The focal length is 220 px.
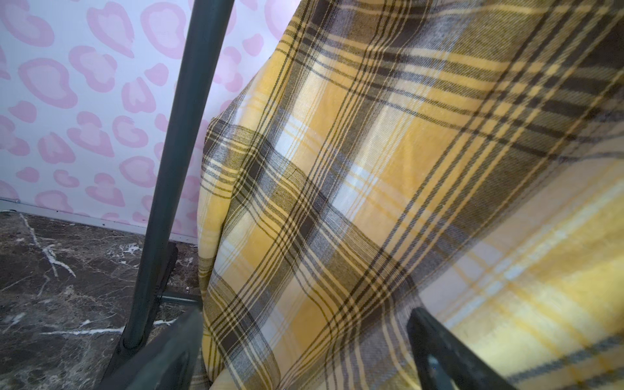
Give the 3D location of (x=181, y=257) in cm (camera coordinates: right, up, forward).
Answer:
(-28.7, -13.8, 51.1)

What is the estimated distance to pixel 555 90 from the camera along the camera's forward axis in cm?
11.0

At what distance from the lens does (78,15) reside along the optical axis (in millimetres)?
320

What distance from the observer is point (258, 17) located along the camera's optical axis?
37.5cm

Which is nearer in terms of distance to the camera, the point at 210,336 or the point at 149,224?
the point at 149,224

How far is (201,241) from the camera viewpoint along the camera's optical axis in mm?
284

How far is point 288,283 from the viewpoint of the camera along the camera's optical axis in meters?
0.247

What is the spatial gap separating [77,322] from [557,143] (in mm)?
577

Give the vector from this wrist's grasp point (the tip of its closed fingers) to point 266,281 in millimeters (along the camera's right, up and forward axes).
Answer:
(-47, -49, 172)

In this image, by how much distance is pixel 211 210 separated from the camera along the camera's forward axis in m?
0.275

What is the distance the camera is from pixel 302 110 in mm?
241

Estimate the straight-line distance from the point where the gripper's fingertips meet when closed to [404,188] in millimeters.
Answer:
117

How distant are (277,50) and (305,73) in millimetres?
43

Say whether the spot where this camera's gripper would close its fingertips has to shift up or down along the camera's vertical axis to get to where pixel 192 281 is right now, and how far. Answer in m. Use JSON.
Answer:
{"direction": "down", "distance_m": 0.129}

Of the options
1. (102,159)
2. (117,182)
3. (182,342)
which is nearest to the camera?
(182,342)

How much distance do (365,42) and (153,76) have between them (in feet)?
1.231

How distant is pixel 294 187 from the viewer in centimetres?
24.8

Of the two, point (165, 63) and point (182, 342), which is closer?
point (182, 342)

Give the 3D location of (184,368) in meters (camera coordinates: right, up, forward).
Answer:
(-0.045, -0.062, 0.082)

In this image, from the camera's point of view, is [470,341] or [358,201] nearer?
[470,341]

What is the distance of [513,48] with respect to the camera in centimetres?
12.3

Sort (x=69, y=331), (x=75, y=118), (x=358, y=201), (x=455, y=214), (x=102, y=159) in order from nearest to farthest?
(x=455, y=214)
(x=358, y=201)
(x=69, y=331)
(x=75, y=118)
(x=102, y=159)

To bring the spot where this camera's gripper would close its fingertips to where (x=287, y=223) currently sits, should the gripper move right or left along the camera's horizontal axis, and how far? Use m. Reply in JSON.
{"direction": "left", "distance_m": 0.021}

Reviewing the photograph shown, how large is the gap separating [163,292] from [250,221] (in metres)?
0.277

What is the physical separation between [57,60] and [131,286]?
374mm

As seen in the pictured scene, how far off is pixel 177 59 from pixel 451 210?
455 mm

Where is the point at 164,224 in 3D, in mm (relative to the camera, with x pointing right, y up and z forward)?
(-144, -29, 225)
